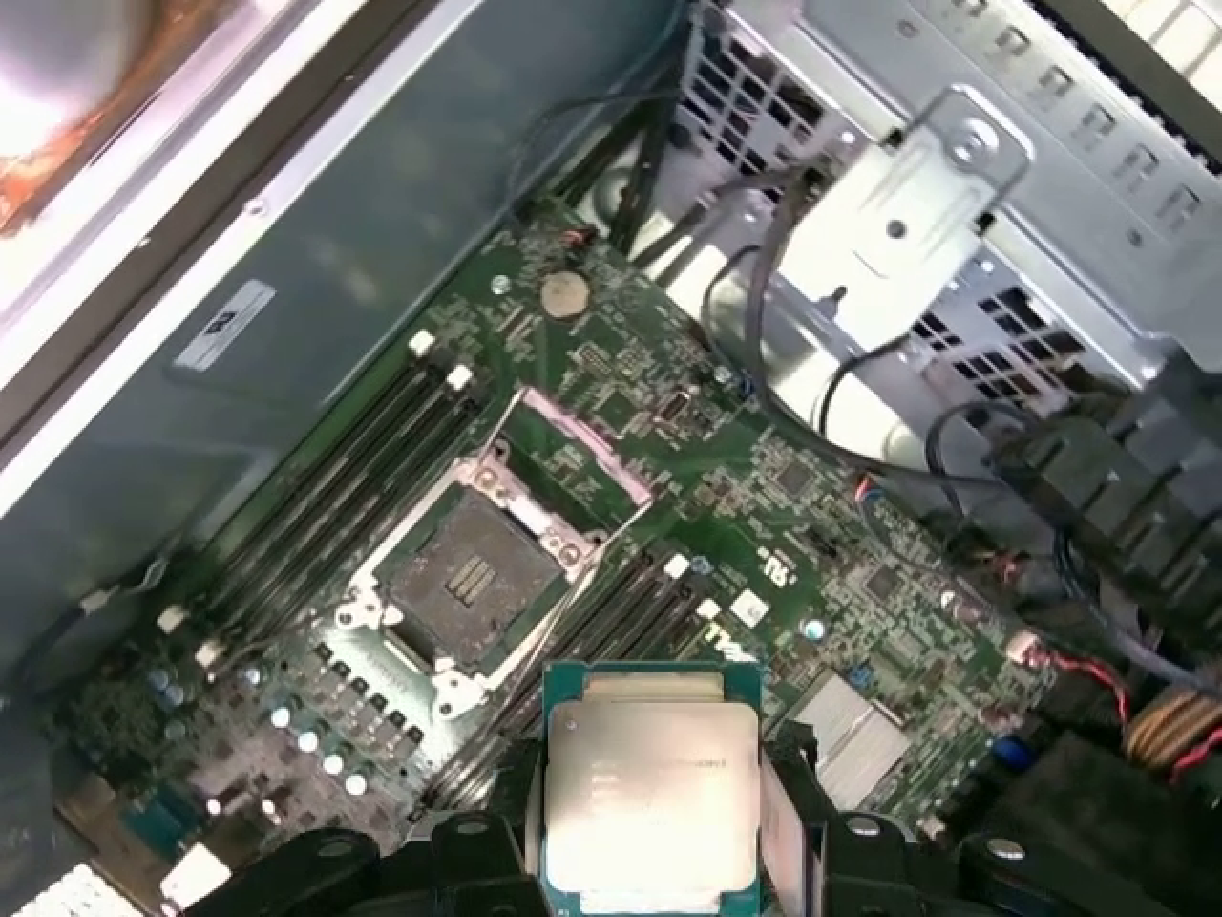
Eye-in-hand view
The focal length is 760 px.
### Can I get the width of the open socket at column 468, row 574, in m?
0.076 m

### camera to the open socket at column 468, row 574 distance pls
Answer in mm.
314 mm

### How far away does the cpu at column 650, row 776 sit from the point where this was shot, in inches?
5.9 in

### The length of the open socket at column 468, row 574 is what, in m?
0.120 m

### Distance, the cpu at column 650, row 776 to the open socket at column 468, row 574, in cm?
17.8 cm

